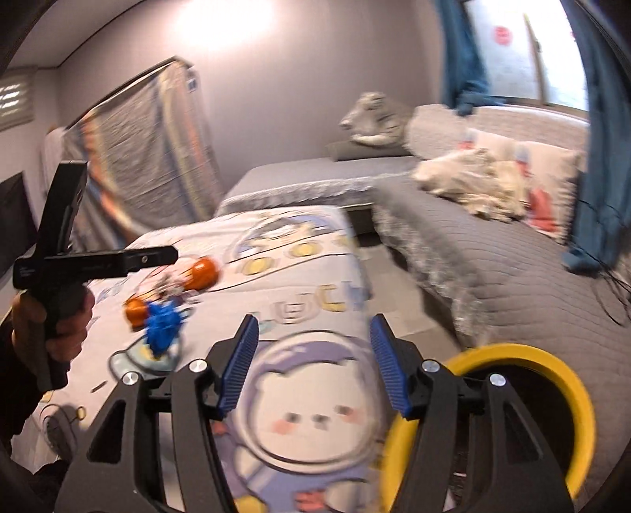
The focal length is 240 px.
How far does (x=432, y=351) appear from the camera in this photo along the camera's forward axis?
0.78 m

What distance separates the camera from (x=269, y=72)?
1.69 metres

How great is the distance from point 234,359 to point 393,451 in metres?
0.19

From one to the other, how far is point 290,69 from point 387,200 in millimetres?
1618

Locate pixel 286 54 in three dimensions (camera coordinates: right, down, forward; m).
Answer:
(-0.262, -1.825, 1.607)

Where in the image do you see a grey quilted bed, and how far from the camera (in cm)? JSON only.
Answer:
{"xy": [493, 268], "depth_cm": 51.0}

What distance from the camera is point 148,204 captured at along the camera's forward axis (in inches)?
65.26

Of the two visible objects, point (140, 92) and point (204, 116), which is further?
point (204, 116)

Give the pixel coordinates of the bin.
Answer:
(551, 411)

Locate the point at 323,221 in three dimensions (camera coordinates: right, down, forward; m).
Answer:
(0.017, -0.080, 0.542)

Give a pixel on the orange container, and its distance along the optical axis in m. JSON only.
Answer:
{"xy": [203, 272], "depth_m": 0.385}

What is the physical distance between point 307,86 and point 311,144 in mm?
574

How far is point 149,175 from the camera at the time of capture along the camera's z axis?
1.55 m

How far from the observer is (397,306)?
1.03 meters

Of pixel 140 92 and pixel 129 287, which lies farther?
pixel 140 92

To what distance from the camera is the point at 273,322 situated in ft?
0.95

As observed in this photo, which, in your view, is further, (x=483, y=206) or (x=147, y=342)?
(x=483, y=206)

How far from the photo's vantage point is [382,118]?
71.29 inches

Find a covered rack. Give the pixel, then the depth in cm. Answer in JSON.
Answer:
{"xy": [145, 158], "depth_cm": 147.5}

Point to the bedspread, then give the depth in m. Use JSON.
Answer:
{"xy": [300, 418], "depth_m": 0.183}

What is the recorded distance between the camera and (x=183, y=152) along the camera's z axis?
1.52 metres

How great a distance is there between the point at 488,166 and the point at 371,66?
1699 mm
